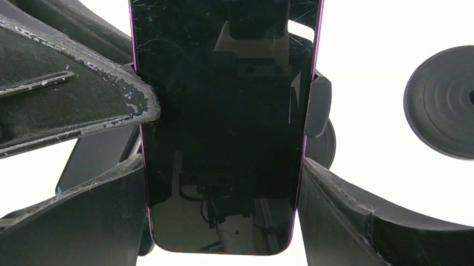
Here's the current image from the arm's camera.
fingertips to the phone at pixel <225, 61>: 6.0 cm
